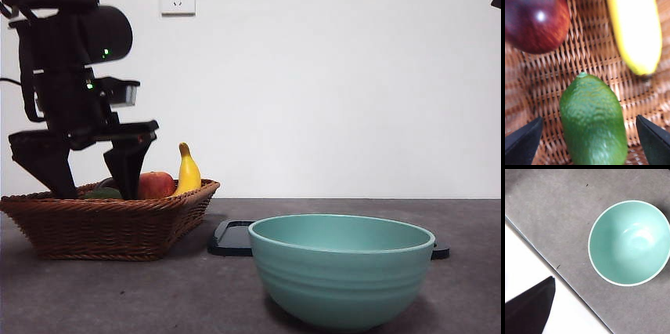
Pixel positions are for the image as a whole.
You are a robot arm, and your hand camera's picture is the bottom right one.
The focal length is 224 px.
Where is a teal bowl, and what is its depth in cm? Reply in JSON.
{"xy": [630, 242], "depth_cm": 35.7}
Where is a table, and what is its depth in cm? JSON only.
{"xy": [532, 174], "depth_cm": 47.5}
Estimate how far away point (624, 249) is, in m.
0.356
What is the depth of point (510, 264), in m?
0.424
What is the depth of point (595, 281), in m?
0.362
